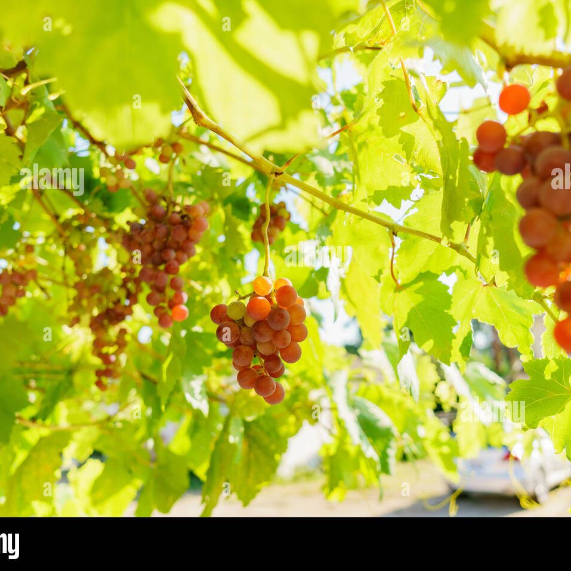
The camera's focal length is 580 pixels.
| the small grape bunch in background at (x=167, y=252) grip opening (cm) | 8.8 |
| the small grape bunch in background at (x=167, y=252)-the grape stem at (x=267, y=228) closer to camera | grape stem |
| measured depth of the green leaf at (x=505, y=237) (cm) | 43.1 |
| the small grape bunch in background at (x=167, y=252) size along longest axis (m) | 0.156 |
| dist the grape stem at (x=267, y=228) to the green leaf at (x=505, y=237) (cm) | 18.4 |
